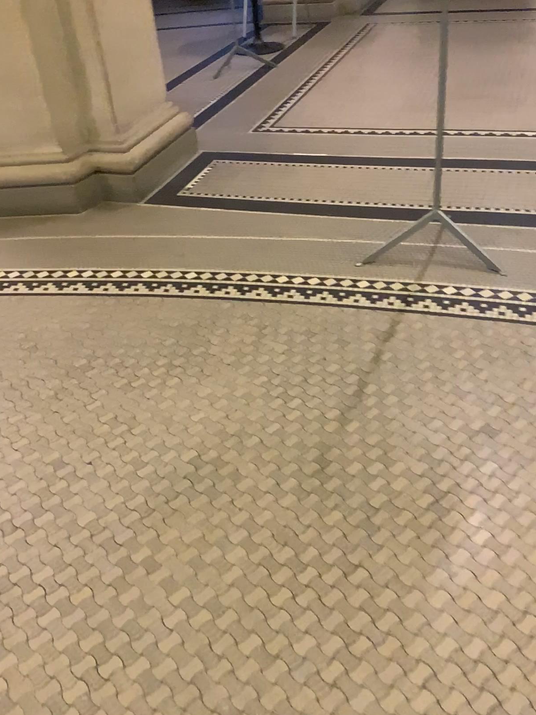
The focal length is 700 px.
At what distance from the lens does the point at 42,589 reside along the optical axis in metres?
1.60

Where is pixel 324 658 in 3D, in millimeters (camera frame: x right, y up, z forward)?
(112, -596, 1392)

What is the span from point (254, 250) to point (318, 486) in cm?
138

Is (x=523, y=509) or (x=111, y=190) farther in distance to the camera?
(x=111, y=190)

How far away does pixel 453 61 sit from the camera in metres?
4.99

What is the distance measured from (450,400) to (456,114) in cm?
266

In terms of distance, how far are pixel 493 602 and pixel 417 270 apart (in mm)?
1448

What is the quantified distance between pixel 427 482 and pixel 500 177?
2.02 meters

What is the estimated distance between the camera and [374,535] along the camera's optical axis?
164 cm

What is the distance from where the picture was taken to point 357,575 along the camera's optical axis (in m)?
1.55

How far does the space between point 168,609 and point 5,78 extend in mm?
2590

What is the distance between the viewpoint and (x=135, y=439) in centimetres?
199

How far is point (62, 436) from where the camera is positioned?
6.66 ft

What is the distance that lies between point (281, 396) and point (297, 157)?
2038 millimetres

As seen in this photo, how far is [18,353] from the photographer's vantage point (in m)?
2.43

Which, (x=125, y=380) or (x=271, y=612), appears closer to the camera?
(x=271, y=612)

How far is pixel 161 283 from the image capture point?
8.97 ft

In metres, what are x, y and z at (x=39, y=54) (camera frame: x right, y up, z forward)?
(-0.99, 1.31, 3.06)

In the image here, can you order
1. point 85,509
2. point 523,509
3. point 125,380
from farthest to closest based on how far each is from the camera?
point 125,380
point 85,509
point 523,509

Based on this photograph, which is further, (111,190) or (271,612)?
(111,190)

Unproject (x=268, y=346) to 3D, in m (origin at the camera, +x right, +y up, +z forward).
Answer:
(0.00, 0.03, 2.32)

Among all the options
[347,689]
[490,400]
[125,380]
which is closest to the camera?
[347,689]

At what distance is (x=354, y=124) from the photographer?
4.12 metres
